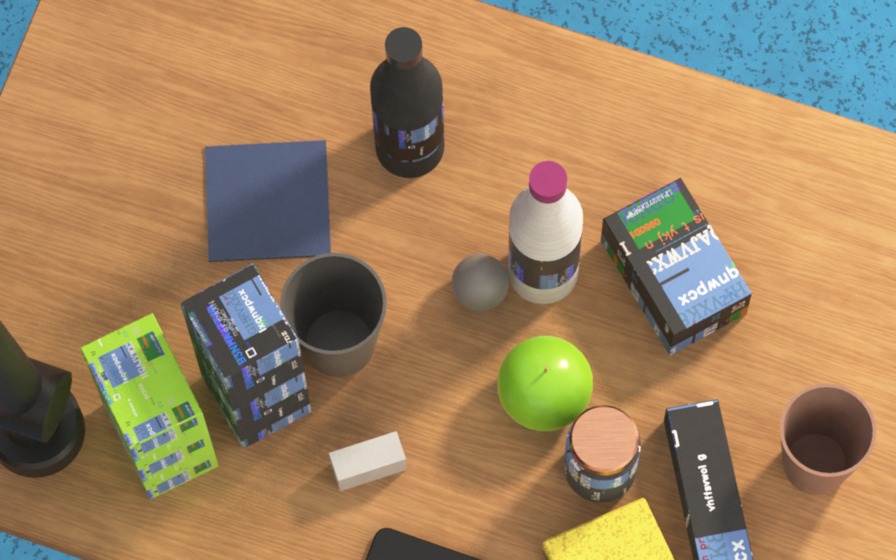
the depth at the jar @ x=602, y=453? 2.64 metres
Compute the depth of the cup @ x=335, y=311 in camera coordinates. 2.77 metres
Say how far the box @ x=675, y=266 is from the cup @ x=335, y=311. 0.29 metres
Is pixel x=531, y=7 less than 5.8 metres out from the lens? Write 1 for yes and 0 for no. 1
